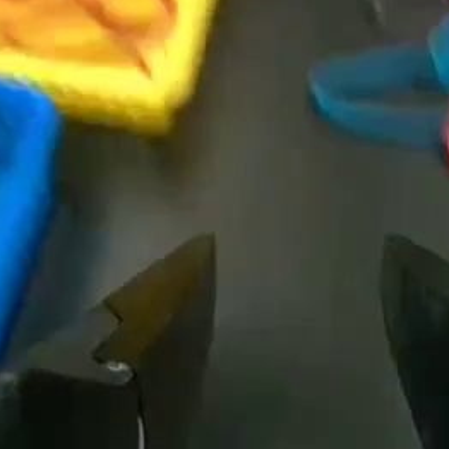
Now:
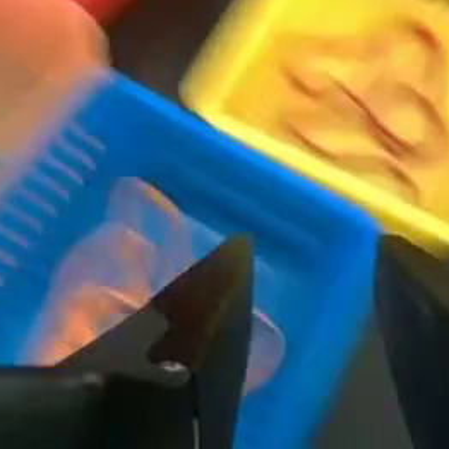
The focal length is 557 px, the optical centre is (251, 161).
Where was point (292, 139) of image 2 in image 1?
[9, 48]
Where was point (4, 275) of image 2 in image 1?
out of view
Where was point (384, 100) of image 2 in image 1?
out of view
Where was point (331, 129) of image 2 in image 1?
[50, 28]
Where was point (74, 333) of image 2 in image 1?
out of view
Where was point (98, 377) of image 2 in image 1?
on the gripper
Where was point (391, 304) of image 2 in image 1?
on the gripper
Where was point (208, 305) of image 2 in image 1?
on the gripper
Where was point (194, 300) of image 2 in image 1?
on the gripper
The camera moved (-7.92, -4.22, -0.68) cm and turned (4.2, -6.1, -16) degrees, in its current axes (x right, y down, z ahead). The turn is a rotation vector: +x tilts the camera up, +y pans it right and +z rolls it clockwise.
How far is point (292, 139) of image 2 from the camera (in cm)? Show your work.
In image 1: (9, 48)
Lens distortion: small
Corrected for the turn = (9, 48) rotated by (-4.2, 6.1, 16) degrees = (111, 42)
Shift in x = 111 - 292 = -181 px
Pixels from centre = 111 - 251 = -140 px
Depth = (focal length · move right - pixels from centre · move ahead) / shift = (557 · (-7.92) - (-140) · (-0.68)) / (-181) = (-4411.44 - 95.2) / (-181) = -4506.64 / (-181) = 24.9 cm
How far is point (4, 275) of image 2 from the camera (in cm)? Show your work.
In image 1: out of view, so can't triangulate
Depth ≈ 19.4 cm
